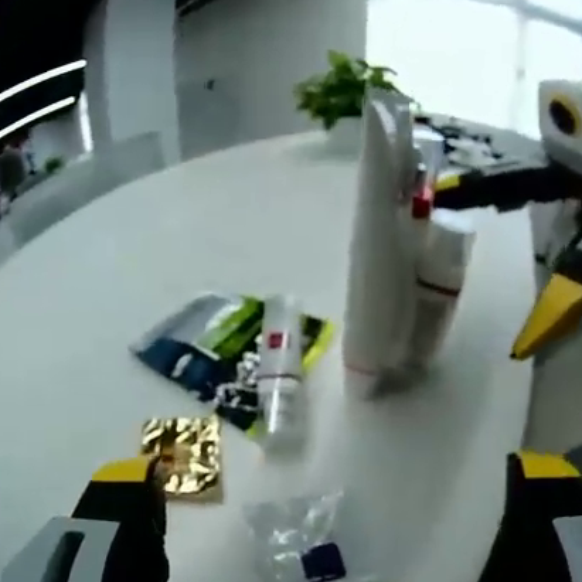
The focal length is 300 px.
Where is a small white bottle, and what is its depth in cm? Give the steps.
Position in the image: (282, 327)
Endpoints: (258, 371), (300, 371)
Span in the image = 300 − 258 = 42 px
True span ≈ 2.8 cm
Distance = focal length × true span / span in the image = 300 × 2.8 / 42 = 20.0 cm
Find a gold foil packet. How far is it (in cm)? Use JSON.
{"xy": [184, 442], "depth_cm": 18.0}
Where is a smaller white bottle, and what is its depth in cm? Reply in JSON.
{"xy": [439, 278], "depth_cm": 16.4}
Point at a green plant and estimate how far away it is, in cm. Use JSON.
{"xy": [332, 95], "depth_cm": 74.9}
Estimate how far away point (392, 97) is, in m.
0.088
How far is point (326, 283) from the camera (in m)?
0.310
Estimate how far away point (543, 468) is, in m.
0.075
